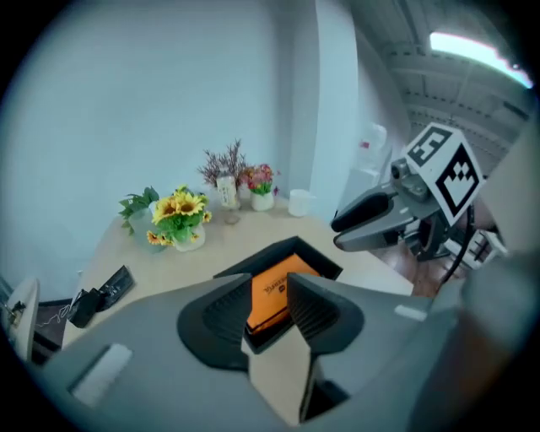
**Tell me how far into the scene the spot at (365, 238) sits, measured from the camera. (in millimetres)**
125 mm

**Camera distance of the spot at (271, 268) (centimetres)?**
23 cm

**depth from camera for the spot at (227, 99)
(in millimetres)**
571 mm

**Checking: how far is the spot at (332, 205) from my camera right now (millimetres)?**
1227 mm

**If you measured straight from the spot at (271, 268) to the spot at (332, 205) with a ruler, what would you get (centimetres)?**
120 cm

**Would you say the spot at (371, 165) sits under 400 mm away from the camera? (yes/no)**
No

